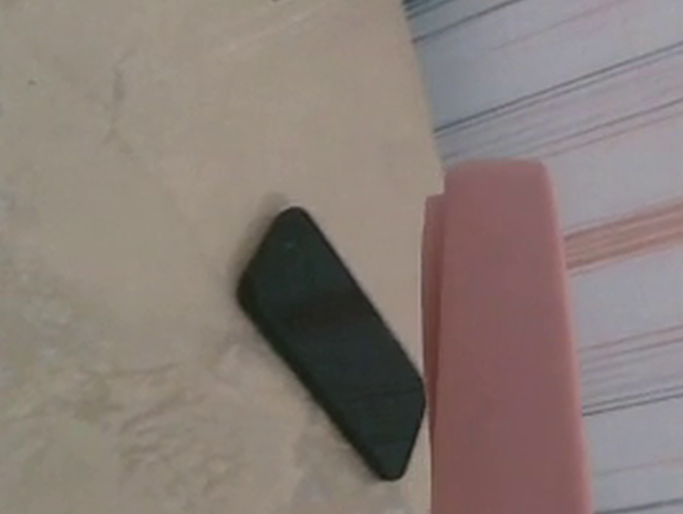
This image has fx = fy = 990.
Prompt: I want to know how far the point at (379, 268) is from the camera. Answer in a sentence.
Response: The point at (379, 268) appears at a camera distance of 59 centimetres.

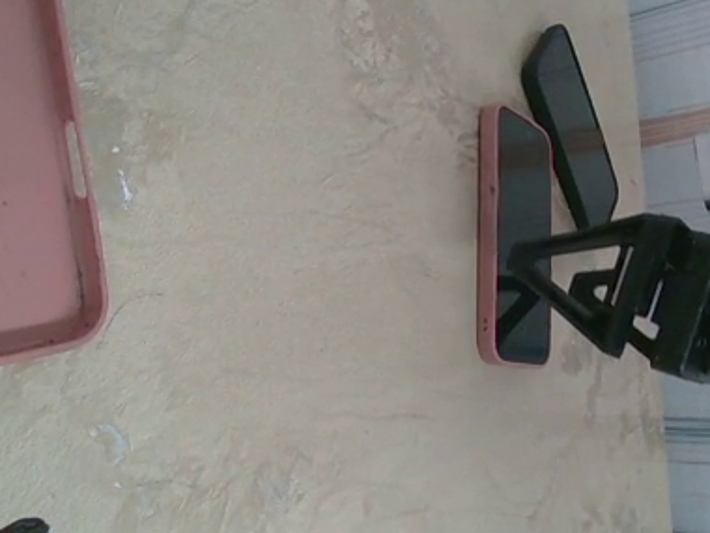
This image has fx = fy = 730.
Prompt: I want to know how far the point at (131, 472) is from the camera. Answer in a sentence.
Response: The point at (131, 472) appears at a camera distance of 22 centimetres.

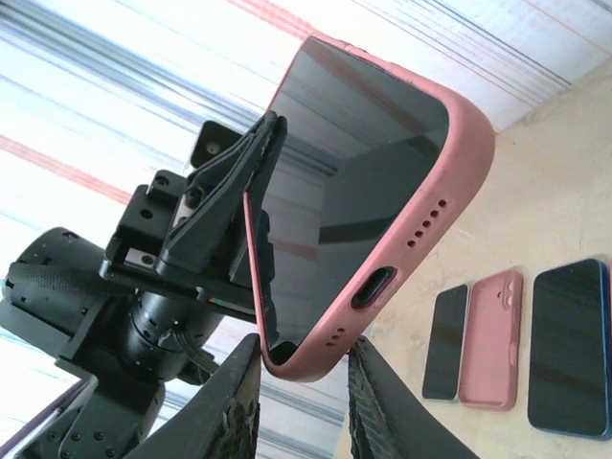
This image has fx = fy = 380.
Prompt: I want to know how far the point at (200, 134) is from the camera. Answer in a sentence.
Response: The point at (200, 134) appears at a camera distance of 25 centimetres.

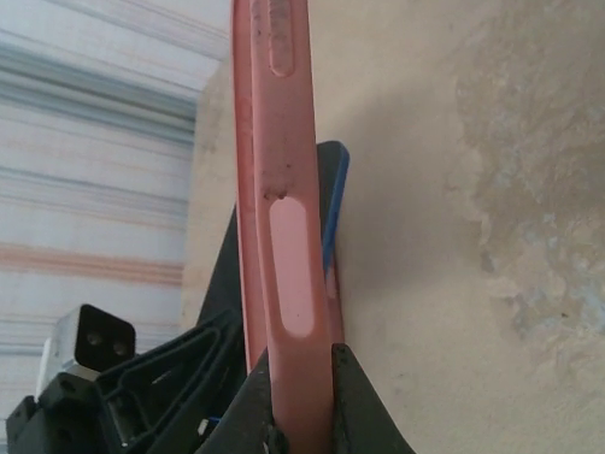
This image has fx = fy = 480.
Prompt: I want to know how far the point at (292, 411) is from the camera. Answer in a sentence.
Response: The point at (292, 411) appears at a camera distance of 7 centimetres.

